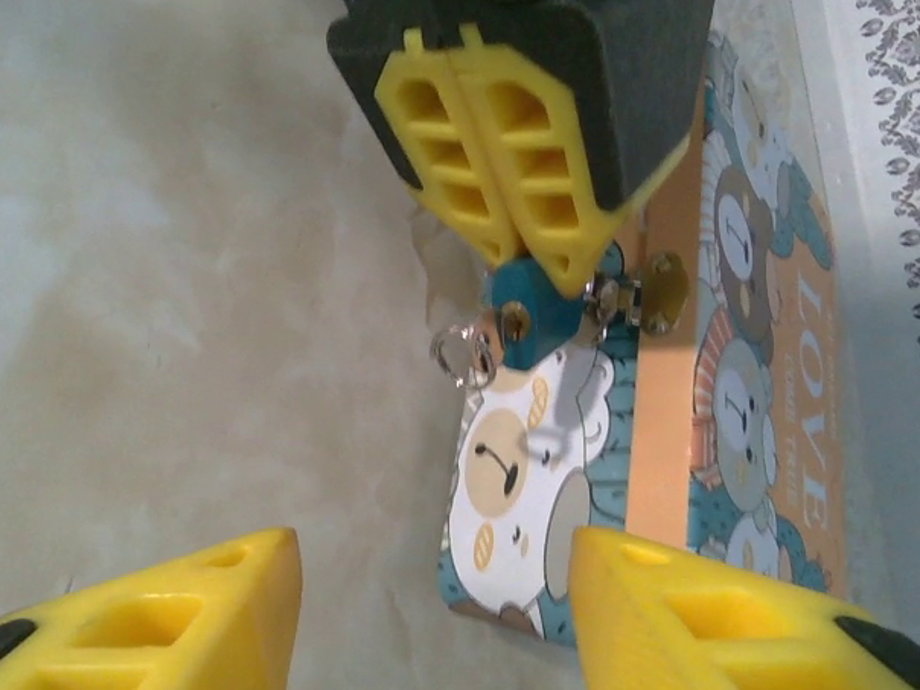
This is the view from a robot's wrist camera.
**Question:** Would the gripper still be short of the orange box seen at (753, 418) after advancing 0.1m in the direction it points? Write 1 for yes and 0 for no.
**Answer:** 0

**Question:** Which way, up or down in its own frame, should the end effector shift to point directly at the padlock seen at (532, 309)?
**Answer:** up

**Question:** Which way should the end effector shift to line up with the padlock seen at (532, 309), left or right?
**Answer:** right

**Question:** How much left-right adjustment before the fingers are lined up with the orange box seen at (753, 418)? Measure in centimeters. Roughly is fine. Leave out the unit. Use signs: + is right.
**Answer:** +8

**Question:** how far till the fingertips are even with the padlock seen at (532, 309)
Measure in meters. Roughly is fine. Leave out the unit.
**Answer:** 0.05

